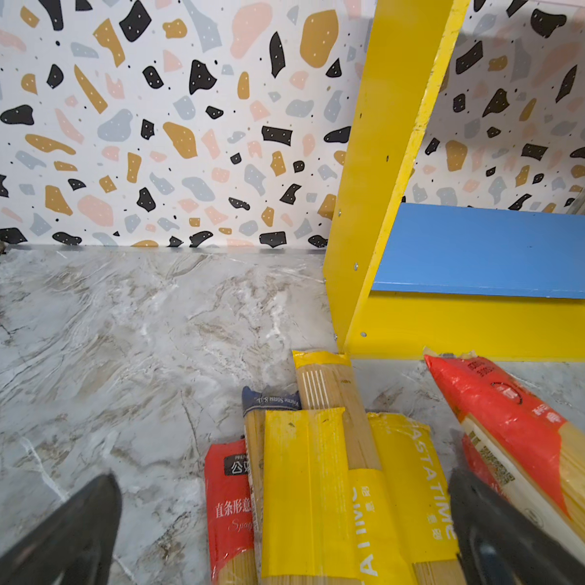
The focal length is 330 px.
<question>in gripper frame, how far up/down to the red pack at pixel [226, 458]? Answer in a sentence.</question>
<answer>The gripper's vertical error to the red pack at pixel [226, 458], expressed in its own frame, is 20.8 centimeters down.</answer>
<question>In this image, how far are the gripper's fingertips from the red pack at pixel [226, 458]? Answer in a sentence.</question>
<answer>The gap from the gripper tips to the red pack at pixel [226, 458] is around 29.0 centimeters.</answer>
